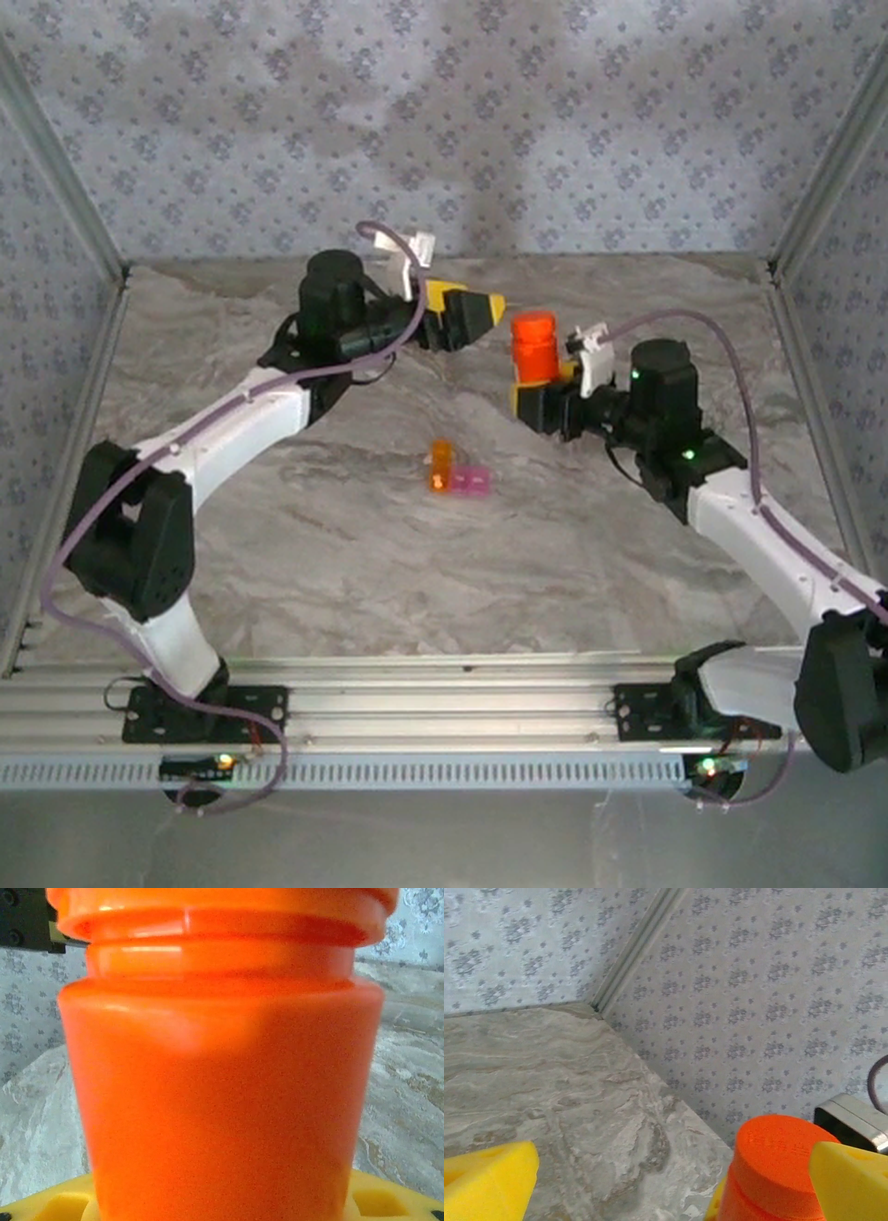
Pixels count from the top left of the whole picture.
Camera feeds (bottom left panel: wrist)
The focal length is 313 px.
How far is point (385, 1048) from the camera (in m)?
0.38
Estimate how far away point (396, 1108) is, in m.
0.33
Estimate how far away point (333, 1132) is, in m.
0.05
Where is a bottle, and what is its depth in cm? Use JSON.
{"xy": [221, 1090], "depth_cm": 4.2}
